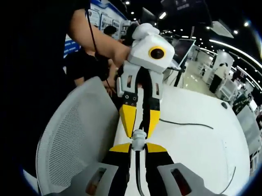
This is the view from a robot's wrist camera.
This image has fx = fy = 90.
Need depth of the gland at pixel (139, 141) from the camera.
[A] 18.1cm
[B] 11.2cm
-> B
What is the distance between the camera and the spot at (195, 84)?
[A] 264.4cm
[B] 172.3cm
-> A
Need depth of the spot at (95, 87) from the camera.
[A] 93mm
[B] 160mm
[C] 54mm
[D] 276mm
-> D
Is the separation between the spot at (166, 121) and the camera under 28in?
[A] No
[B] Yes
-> B
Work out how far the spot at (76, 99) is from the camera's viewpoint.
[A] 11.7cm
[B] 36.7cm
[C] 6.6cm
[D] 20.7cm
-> D
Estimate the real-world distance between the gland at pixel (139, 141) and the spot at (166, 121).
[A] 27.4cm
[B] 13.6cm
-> A
